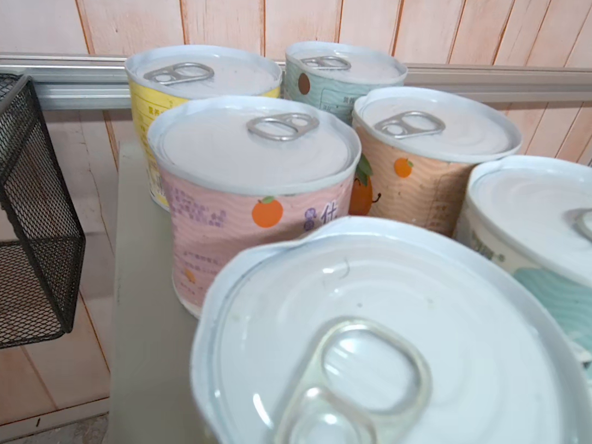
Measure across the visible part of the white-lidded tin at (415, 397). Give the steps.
Actual span ≈ 7.0 cm
Edge pixels: (194, 397), (588, 397)
Span in pixels = 588 − 194 = 394 px
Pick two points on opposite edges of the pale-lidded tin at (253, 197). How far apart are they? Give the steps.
Actual span ≈ 6.0 cm
Edge pixels: (171, 212), (351, 181)
Span in pixels = √((351 − 171)² + (212 − 181)²) = 183 px
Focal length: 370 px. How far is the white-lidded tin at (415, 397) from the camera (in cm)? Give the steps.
Depth = focal length × actual span ÷ span in pixels = 370 × 7.0 ÷ 394 = 6.6 cm
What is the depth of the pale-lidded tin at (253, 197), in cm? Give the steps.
Depth = focal length × actual span ÷ span in pixels = 370 × 6.0 ÷ 183 = 12.1 cm
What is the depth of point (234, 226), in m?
0.115
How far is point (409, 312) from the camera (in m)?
0.080
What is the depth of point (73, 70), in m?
0.267
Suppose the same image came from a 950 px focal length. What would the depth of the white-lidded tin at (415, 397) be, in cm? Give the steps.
Depth = focal length × actual span ÷ span in pixels = 950 × 7.0 ÷ 394 = 16.9 cm
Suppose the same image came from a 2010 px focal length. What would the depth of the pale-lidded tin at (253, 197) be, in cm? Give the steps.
Depth = focal length × actual span ÷ span in pixels = 2010 × 6.0 ÷ 183 = 65.9 cm
